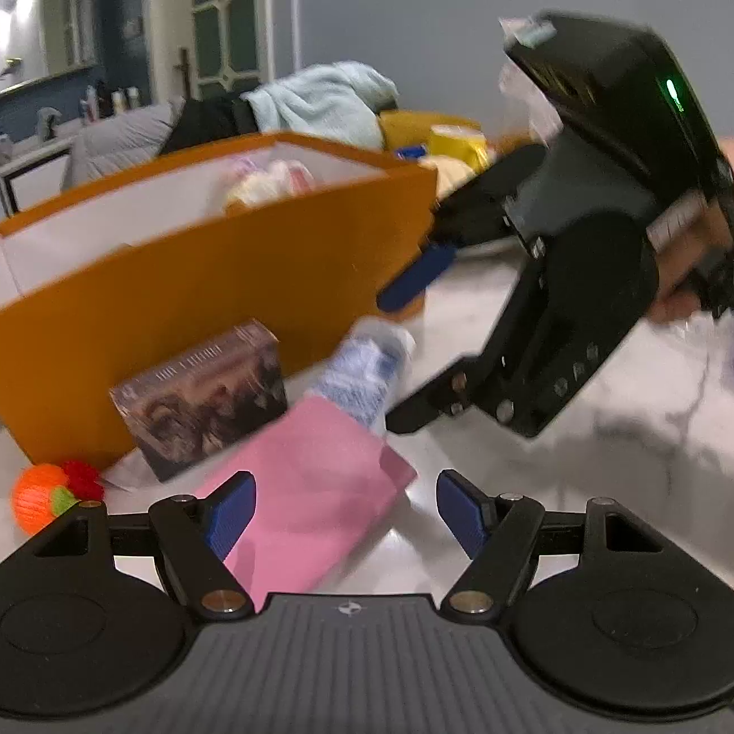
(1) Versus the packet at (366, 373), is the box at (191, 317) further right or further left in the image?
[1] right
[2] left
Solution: [2]
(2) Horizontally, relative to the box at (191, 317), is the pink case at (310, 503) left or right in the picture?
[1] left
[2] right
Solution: [2]
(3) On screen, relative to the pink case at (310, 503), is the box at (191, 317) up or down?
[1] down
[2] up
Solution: [2]
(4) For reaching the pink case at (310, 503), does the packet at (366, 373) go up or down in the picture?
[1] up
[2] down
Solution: [2]
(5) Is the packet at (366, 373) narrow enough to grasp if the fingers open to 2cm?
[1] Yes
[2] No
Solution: [2]
